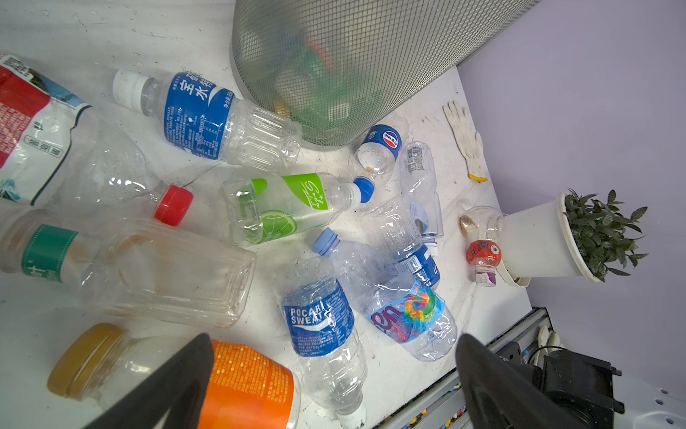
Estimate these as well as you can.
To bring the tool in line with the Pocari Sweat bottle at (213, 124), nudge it left.
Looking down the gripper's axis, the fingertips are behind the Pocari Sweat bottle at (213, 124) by 16.5 centimetres.
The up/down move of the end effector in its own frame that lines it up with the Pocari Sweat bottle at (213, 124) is 5.6 centimetres up.
